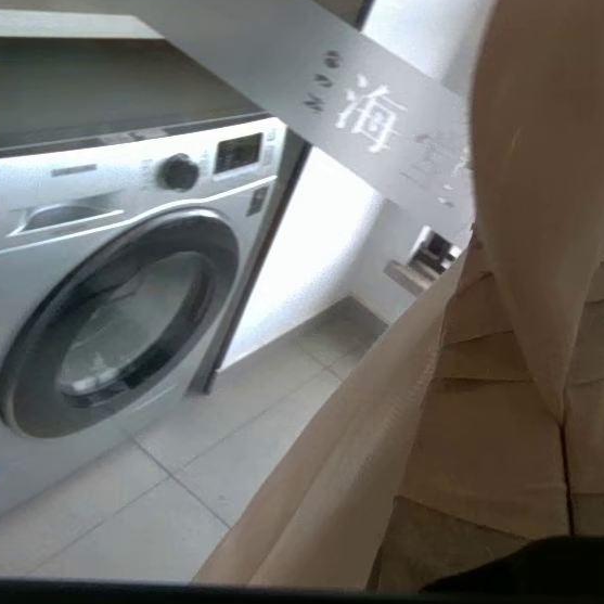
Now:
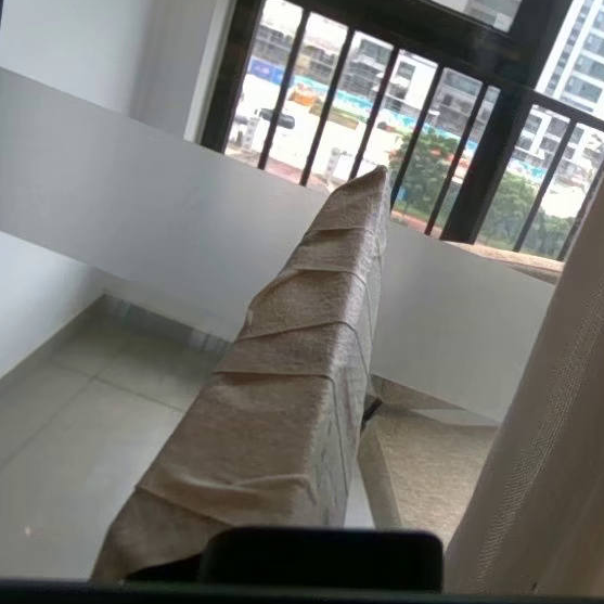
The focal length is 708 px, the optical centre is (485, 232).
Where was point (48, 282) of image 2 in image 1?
[313, 279]
